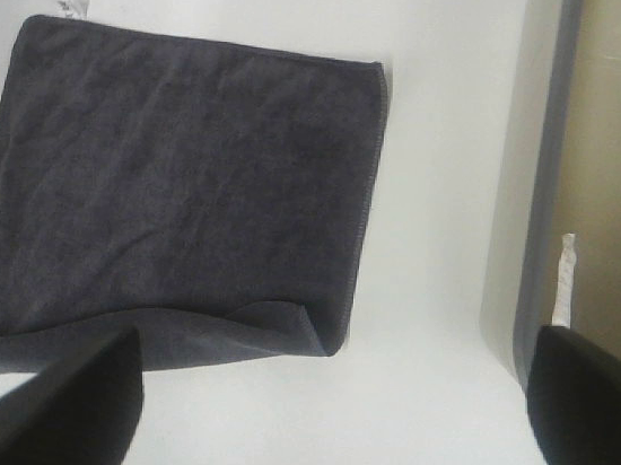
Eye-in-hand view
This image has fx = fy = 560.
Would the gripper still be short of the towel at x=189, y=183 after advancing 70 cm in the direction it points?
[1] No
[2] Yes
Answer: 1
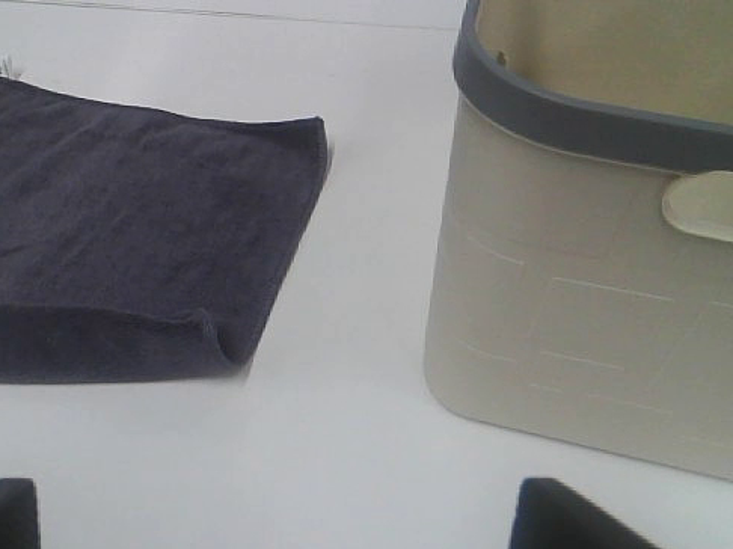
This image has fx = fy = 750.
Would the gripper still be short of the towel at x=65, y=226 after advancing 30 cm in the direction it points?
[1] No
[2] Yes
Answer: 2
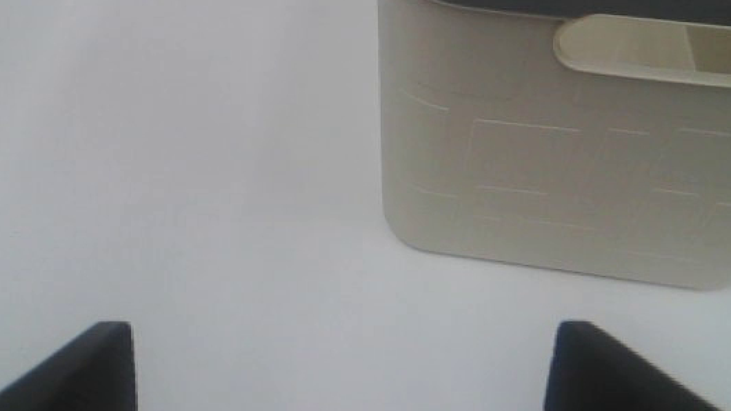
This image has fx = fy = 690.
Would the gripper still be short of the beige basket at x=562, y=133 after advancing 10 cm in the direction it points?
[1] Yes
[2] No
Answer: 1
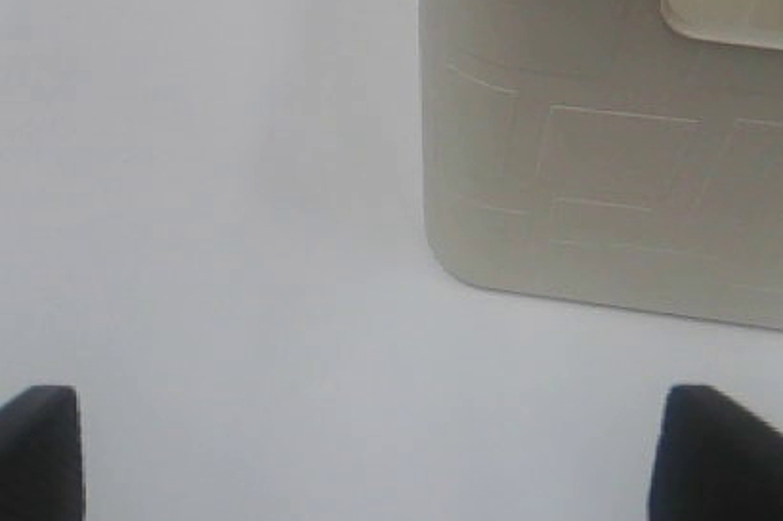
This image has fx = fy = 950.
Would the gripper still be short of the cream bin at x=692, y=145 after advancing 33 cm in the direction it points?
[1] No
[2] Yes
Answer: 1
